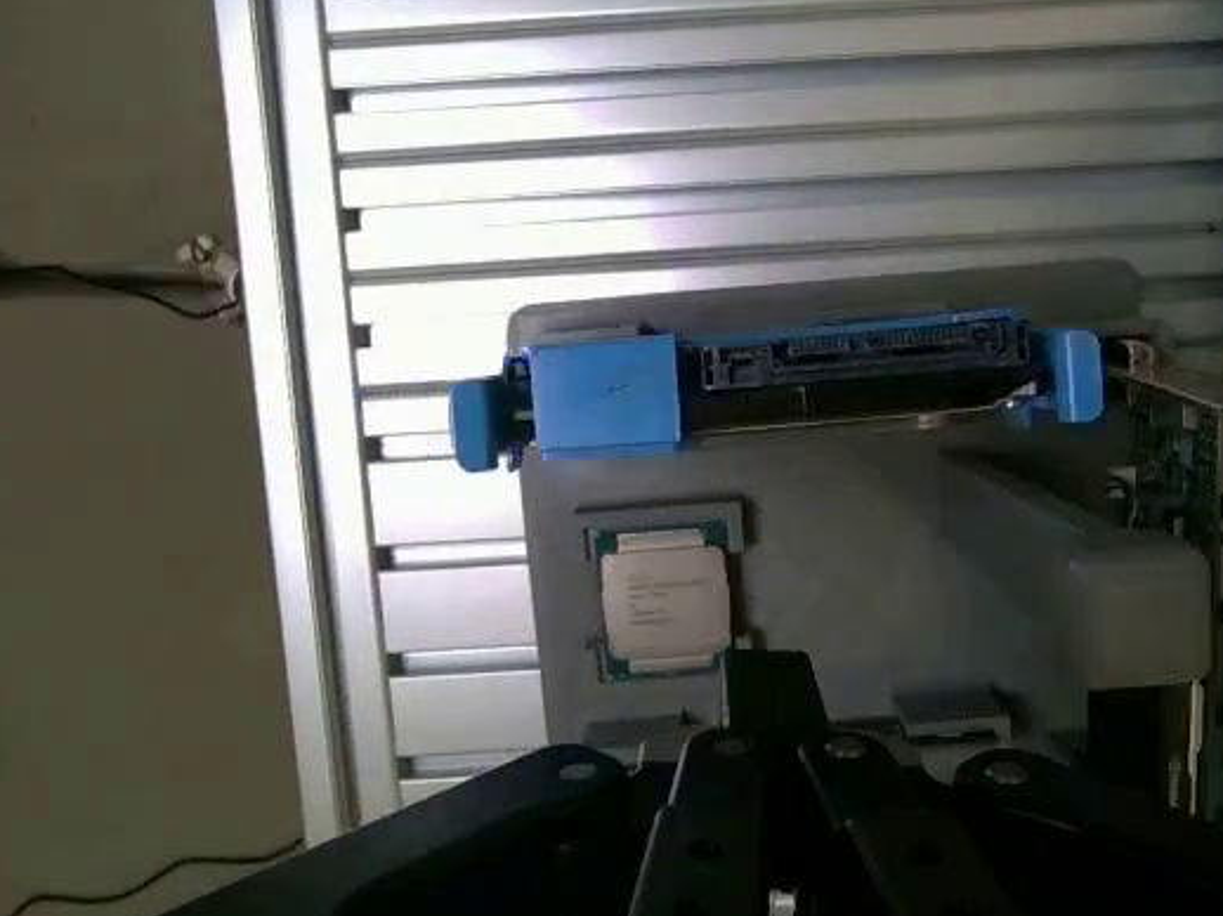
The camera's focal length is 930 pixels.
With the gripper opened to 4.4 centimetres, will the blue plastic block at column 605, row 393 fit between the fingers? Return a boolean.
True
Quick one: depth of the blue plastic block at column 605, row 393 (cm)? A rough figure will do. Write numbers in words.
Sixteen centimetres.
